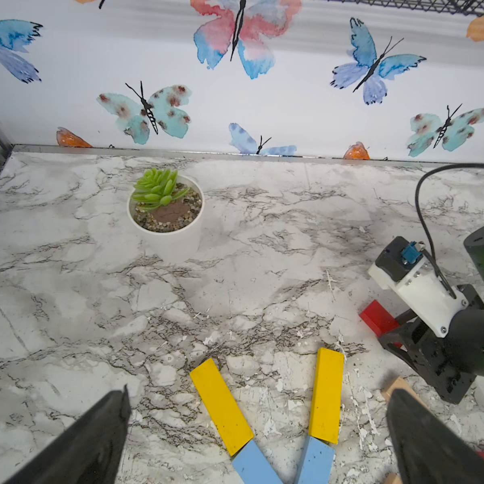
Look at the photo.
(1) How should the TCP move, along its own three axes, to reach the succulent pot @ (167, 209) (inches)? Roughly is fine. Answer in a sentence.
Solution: The TCP reaches the succulent pot @ (167, 209) after a tool-frame translation of 4 in left, 1 in down and 10 in forward.
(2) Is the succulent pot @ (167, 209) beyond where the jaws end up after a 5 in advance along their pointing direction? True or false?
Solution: True.
